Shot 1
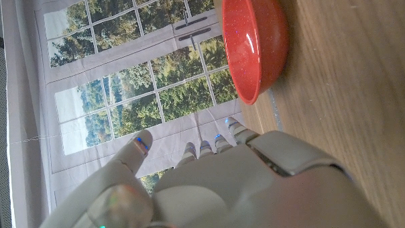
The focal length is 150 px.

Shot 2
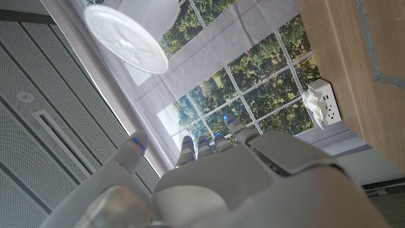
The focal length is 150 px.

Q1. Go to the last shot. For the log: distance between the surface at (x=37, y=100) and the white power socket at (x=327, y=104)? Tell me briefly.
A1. It's about 166.0 centimetres.

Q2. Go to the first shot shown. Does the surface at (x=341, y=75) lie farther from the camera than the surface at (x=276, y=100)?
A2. no

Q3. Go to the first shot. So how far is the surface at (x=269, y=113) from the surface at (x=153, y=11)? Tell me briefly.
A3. It's about 57.2 centimetres.

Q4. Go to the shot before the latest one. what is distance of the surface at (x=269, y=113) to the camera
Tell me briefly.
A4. Approximately 29.9 centimetres.

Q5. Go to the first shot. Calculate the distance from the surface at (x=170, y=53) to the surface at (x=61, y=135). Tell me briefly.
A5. About 49.6 centimetres.

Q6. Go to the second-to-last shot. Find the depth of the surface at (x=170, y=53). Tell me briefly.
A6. It's 57.0 centimetres away.

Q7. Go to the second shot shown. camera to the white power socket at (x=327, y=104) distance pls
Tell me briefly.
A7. The white power socket at (x=327, y=104) sits about 50.6 centimetres away.

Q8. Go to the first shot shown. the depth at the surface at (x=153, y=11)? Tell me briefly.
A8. It's about 59.6 centimetres away.

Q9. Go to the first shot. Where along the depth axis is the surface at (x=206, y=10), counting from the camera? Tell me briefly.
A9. Around 57.9 centimetres.

